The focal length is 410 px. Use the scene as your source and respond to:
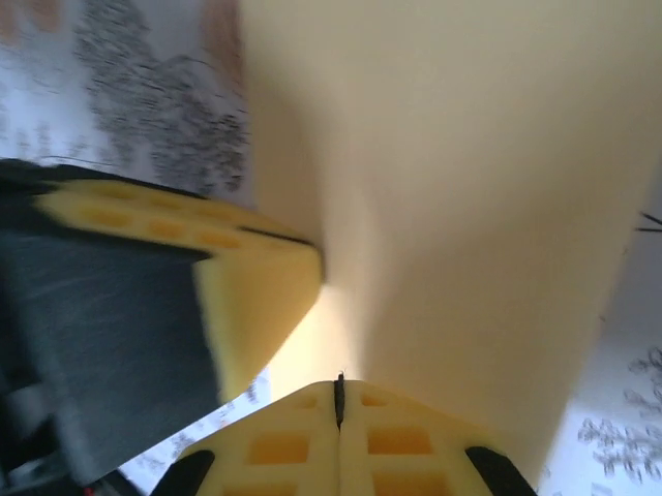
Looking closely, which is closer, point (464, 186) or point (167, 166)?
point (464, 186)

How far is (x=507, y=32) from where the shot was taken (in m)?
0.069

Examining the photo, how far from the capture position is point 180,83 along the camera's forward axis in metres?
0.119

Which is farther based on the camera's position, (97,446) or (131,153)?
(131,153)

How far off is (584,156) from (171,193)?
98 mm

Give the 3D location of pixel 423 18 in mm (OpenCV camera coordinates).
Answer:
(17, -43, 76)

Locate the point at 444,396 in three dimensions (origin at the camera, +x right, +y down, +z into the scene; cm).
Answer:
(2.9, 3.9, 10.6)

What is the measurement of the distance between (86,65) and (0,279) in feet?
0.360

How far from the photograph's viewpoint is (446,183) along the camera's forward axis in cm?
8.5

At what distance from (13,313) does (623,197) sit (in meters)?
0.107

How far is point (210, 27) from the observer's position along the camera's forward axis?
105 mm

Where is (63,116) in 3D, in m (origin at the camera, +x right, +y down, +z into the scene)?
(-0.112, -0.054, 0.165)

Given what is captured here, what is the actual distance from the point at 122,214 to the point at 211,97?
45 millimetres

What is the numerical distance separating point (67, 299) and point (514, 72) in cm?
8.8

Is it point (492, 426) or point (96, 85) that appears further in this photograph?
point (96, 85)

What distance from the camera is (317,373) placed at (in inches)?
5.23

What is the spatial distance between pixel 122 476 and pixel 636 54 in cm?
39.7

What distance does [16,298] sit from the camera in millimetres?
68

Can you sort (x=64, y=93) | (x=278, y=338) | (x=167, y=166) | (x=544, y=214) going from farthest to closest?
(x=64, y=93) → (x=167, y=166) → (x=278, y=338) → (x=544, y=214)

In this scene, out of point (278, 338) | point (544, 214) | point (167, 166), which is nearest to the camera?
point (544, 214)

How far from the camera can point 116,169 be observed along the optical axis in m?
0.157

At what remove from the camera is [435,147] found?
83mm

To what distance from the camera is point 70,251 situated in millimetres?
68
